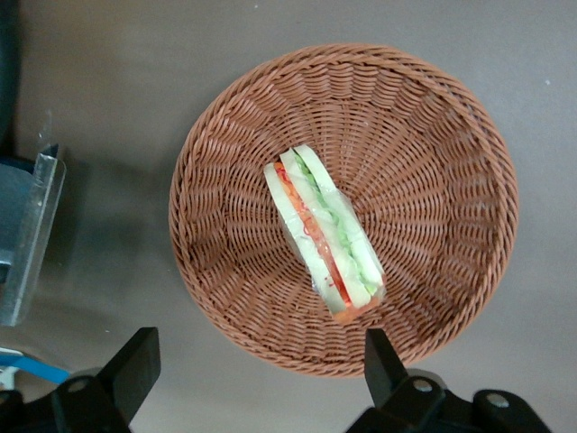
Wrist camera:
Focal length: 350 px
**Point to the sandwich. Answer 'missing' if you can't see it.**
x=325, y=240

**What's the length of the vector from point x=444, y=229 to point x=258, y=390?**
27.6 cm

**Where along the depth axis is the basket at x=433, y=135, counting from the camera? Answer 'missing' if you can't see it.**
30.5 cm

